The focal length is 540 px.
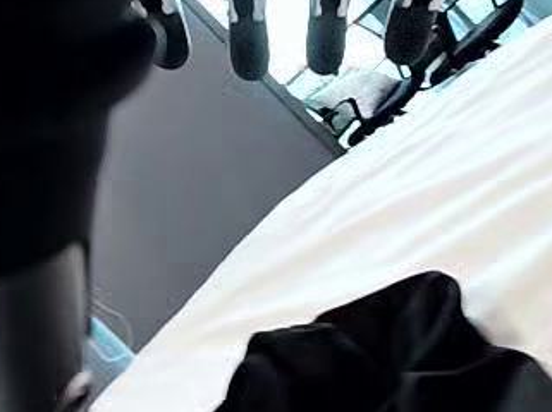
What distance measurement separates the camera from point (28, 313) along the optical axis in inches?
2.87

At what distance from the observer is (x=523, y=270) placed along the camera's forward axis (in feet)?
0.840

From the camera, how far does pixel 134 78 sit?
0.067 meters

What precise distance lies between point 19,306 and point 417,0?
5.49 inches

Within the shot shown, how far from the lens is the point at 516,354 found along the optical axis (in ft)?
0.639

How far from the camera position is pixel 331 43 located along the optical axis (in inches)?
7.17

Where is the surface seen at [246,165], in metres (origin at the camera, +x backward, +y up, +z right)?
(-1.205, 0.091, -0.064)

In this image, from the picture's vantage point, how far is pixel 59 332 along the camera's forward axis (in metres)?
0.078

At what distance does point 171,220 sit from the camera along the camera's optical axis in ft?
3.663

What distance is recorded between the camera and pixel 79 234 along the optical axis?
74 mm

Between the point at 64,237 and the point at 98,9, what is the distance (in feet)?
0.095

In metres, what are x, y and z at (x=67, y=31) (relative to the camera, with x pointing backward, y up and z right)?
(-0.057, 0.018, -0.021)

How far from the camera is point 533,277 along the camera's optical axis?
0.809 feet

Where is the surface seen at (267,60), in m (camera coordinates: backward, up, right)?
(-0.190, 0.052, -0.003)
